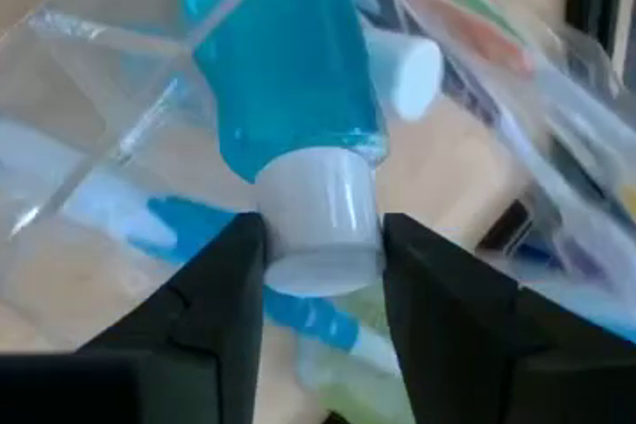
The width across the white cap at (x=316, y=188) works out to 1.9 centimetres.
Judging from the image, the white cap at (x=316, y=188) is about 2.7 centimetres long.
